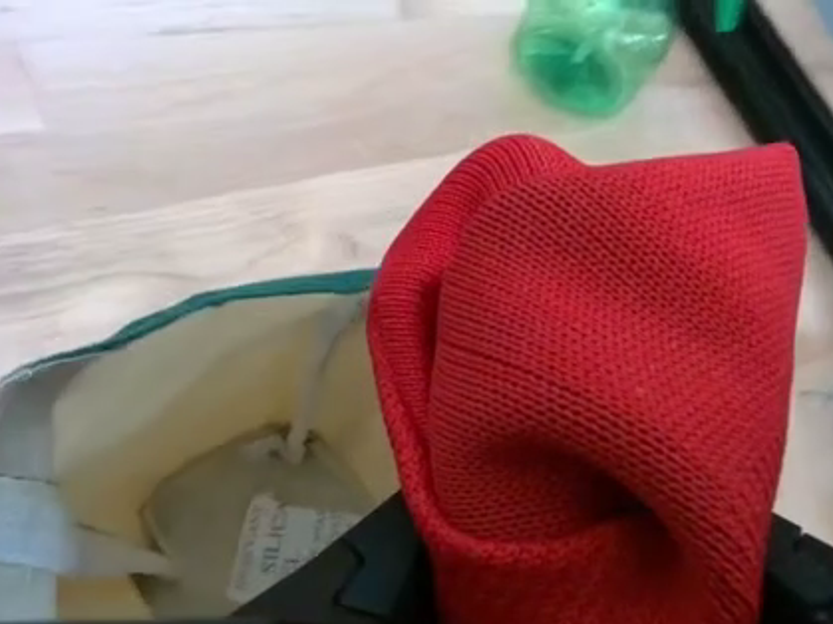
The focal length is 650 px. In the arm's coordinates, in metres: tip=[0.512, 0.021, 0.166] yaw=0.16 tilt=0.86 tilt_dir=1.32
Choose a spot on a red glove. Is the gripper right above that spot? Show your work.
Red glove: at (597, 378)
Where the gripper would land: (541, 475)
Error right in the picture ≈ -0.018 m (measured parallel to the ground, though from here the point appears right of the landing spot)
Error up in the picture ≈ -0.002 m
Picture right, in the arm's axes = (cos(yaw), sin(yaw)) = (cos(0.16), sin(0.16)) = (0.987, 0.159)
Picture up, in the arm's axes = (-sin(yaw), cos(yaw)) = (-0.159, 0.987)
Move = error right × picture right + error up × picture up = -0.018 × (0.987, 0.159) + (-0.002) × (-0.159, 0.987) = (-0.017, -0.005) m
Target = tip + move = (0.512, 0.021) + (-0.017, -0.005) = (0.495, 0.016) m
Length of the move = √((-0.017)² + (-0.005)²) = 0.018 m
Lined up (within 0.02 m)? 0.018 < 0.02, so yes
